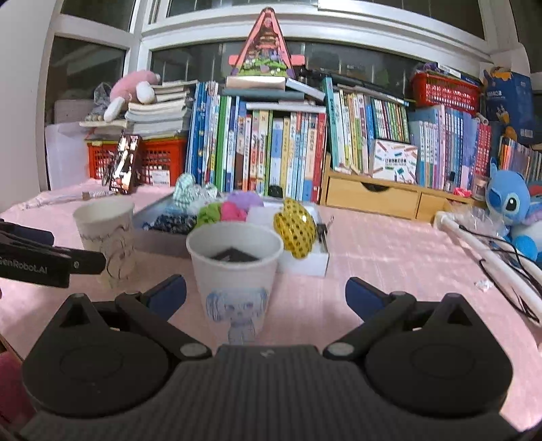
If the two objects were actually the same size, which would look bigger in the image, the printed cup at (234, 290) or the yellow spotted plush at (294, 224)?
the printed cup

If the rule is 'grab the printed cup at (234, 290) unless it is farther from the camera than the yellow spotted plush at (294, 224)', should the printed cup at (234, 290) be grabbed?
yes

